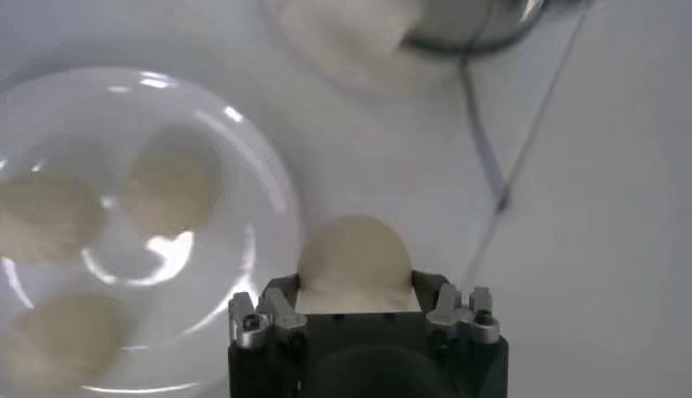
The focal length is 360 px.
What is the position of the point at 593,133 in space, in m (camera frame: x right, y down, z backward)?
(0.367, -0.105, -0.536)

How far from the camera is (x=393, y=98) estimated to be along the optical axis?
0.436 meters

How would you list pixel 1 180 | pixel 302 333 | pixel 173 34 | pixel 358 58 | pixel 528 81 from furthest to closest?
pixel 528 81
pixel 358 58
pixel 173 34
pixel 1 180
pixel 302 333

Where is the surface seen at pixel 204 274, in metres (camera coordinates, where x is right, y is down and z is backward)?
(-0.148, 0.072, -0.365)

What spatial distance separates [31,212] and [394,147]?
0.366 m

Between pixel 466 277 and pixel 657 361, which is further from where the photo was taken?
pixel 657 361

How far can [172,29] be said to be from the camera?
1.172 ft

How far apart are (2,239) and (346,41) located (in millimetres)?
384

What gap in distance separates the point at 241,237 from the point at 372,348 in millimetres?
269

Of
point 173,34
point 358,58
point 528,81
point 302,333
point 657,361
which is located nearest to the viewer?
point 302,333

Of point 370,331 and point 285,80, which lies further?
point 285,80

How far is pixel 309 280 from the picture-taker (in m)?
0.227

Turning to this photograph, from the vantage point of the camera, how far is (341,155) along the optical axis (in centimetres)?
41.5

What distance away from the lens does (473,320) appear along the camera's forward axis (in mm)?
153

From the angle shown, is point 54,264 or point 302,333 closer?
point 302,333

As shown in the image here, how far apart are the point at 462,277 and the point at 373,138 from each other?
21.4 cm

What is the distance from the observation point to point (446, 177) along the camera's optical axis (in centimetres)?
46.0

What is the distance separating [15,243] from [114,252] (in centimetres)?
7.5

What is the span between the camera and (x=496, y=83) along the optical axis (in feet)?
1.587

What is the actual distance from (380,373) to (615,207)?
59.3 cm

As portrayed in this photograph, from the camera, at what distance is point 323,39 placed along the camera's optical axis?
404 millimetres

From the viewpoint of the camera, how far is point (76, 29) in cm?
33.1

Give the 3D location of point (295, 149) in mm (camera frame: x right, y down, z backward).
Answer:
(-60, -59, -397)
